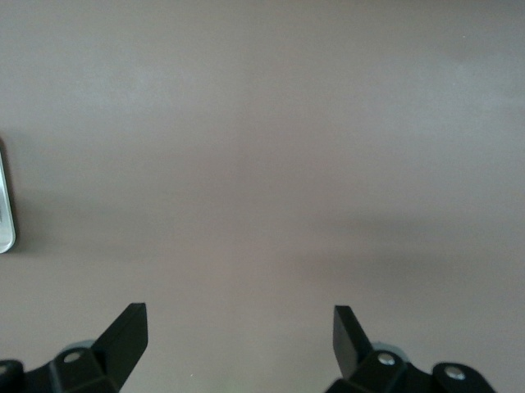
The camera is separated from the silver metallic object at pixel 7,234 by 21.6 inches.
